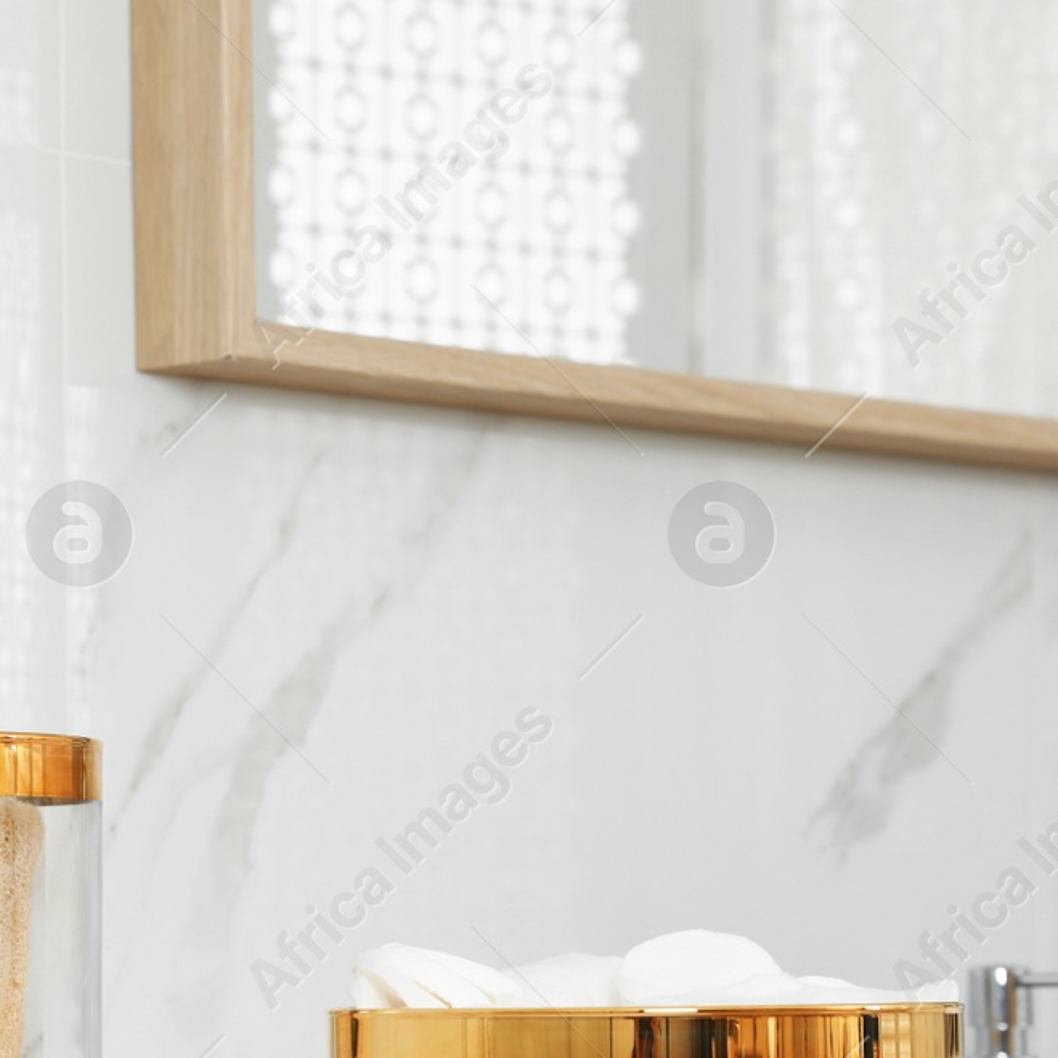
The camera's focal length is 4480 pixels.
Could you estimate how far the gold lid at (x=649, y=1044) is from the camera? I'd say 4.3ft.
